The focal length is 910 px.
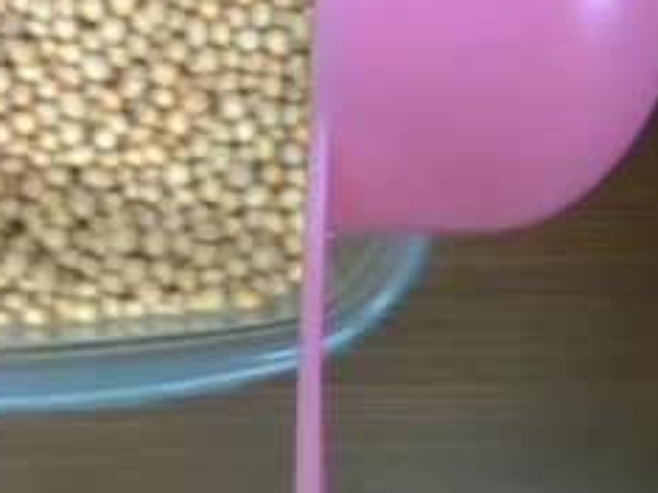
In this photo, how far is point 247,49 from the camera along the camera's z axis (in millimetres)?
229

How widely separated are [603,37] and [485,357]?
0.626ft

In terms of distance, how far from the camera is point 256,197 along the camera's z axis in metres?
0.230

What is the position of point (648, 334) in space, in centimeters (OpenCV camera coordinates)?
(10.8, 3.0, 30.7)

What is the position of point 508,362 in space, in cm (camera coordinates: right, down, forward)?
(5.8, 3.8, 29.1)

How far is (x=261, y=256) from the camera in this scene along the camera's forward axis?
228 millimetres

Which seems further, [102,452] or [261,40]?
[102,452]

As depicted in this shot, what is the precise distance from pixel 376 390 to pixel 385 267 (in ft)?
0.276

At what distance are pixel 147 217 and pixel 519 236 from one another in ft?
0.411

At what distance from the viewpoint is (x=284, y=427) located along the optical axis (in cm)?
26.9

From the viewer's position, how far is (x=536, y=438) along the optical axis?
11.55 inches

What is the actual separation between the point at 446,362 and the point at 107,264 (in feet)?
0.375

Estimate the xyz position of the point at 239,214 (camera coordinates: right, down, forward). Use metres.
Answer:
(-0.022, -0.008, 0.229)

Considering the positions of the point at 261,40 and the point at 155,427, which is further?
the point at 155,427

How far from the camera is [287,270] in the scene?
22.8cm

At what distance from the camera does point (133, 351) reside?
194mm

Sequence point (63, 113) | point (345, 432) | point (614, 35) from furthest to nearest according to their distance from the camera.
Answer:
1. point (345, 432)
2. point (63, 113)
3. point (614, 35)

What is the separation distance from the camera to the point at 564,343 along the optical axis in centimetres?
29.7

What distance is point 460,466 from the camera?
0.936ft

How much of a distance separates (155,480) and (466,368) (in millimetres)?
102

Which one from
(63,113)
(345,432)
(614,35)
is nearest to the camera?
(614,35)

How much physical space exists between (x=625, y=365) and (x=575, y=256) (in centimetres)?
4.2

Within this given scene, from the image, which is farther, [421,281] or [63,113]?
[421,281]
